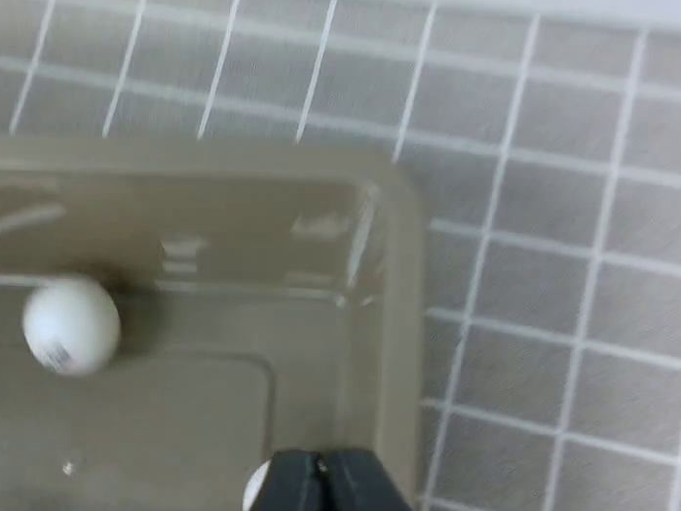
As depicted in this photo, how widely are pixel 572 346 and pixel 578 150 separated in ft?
0.293

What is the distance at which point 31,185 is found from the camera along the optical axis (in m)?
0.329

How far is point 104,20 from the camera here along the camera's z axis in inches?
17.70

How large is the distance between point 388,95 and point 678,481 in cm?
21.1

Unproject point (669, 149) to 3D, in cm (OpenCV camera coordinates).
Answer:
(14.5, -4.7, 40.3)

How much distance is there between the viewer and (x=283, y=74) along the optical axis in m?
0.431

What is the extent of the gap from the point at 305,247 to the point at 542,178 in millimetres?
117

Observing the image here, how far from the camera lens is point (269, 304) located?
0.402m

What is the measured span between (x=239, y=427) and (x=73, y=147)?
0.147m

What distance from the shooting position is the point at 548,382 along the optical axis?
1.254 feet

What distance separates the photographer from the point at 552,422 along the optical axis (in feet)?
1.239

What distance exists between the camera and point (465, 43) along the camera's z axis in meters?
0.426

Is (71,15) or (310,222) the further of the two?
(71,15)

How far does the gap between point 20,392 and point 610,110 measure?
0.979 ft

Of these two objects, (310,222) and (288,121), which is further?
(288,121)

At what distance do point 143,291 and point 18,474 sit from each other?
100mm

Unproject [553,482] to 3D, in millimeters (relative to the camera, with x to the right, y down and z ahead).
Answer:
(89, 95, 371)

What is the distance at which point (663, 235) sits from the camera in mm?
394

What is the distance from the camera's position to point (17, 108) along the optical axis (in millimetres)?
443

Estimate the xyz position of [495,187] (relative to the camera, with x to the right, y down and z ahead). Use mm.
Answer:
(70, -31, 407)
